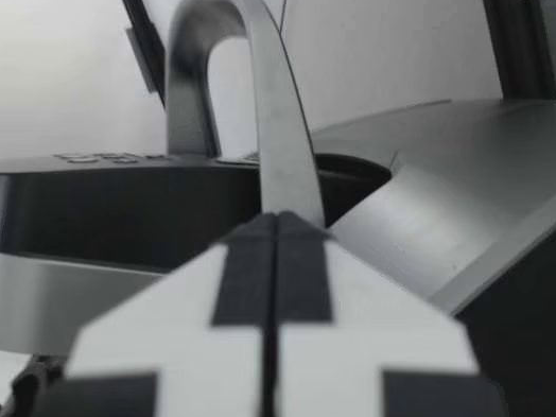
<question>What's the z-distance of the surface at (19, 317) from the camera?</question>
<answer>215 millimeters</answer>
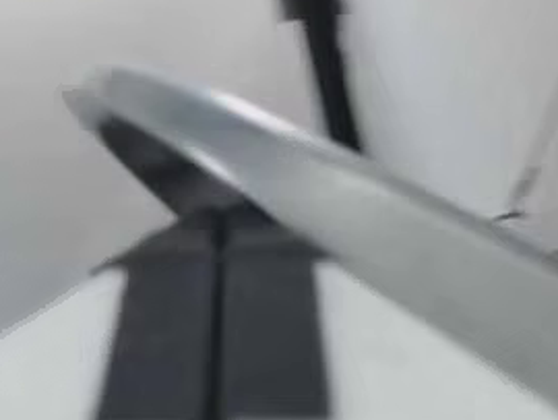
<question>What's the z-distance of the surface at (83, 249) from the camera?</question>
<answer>844 millimeters</answer>
